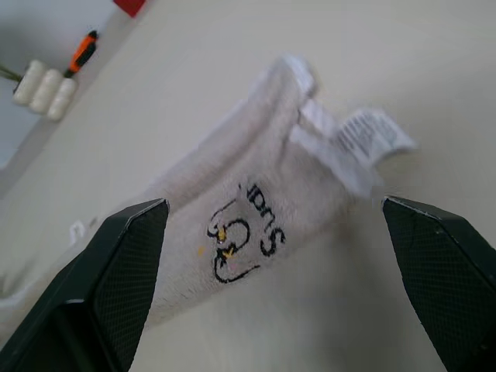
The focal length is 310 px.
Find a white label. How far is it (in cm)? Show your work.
Position in the image: (369, 135)
Endpoints: (356, 159), (393, 121)
Size in pixels = √((393 - 356)² + (159 - 121)²) = 53 px
Actual size ≈ 2.2 cm
Distance = focal length × actual size / size in pixels = 310 × 2.2 / 53 = 12.9 cm
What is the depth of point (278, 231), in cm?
13.8
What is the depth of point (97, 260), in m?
0.062
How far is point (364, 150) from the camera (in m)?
0.129
